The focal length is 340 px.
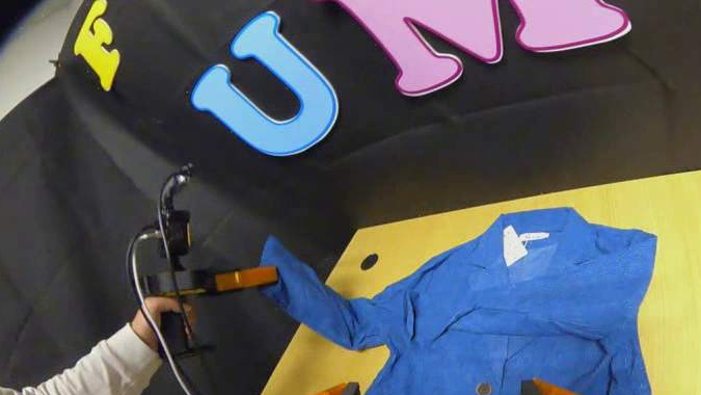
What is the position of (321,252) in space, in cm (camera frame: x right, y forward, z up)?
(-9.4, 102.8, -19.0)

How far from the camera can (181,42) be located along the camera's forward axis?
56.7cm

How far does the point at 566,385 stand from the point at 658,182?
1.447ft

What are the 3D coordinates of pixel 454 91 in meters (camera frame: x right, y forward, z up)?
(0.153, 0.484, 0.194)

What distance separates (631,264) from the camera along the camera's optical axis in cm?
31.9

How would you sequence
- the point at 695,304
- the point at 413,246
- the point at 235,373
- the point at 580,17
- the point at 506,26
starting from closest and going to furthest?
the point at 695,304
the point at 580,17
the point at 506,26
the point at 413,246
the point at 235,373

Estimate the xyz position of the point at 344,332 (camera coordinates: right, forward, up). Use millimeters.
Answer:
(-19, 566, -277)

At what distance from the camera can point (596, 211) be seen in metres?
0.459

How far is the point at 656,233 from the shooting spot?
0.336m

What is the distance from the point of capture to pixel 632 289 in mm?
291

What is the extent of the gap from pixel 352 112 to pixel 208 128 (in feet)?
1.231

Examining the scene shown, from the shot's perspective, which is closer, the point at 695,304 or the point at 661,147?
the point at 695,304

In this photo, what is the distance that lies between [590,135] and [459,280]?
366 mm

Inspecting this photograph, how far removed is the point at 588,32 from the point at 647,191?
13.17 inches

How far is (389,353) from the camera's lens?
0.506 m

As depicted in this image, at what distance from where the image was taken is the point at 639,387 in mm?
187

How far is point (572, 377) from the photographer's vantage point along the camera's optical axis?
10.22 inches

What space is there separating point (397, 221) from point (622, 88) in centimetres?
64.2

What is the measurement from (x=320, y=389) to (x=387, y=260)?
0.366 metres

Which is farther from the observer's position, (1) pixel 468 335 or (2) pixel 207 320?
(2) pixel 207 320

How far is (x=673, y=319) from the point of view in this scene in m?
0.225

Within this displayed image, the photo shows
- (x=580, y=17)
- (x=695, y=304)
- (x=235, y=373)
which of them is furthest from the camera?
(x=235, y=373)

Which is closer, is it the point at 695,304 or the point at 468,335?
the point at 695,304
